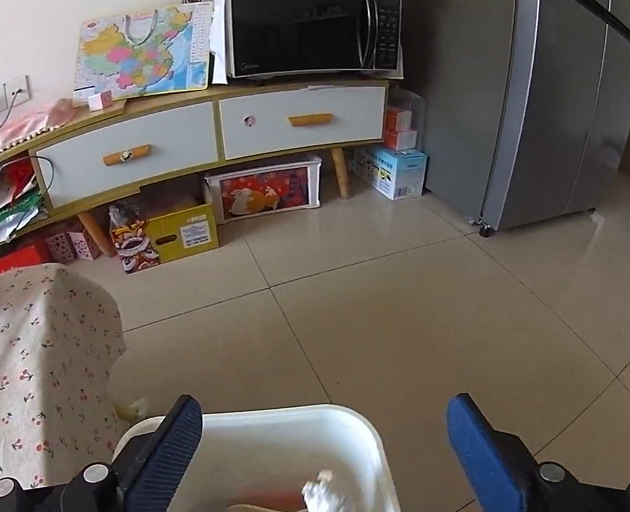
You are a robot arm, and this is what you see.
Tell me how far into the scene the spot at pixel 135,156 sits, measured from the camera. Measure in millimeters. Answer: 785
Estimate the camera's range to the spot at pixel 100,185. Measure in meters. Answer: 0.782
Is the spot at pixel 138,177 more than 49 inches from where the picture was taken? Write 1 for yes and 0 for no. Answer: 0
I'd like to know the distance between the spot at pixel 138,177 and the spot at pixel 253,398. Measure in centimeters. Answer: 61.4
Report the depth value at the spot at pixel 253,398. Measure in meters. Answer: 0.569
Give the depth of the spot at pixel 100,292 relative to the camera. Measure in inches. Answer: 18.3
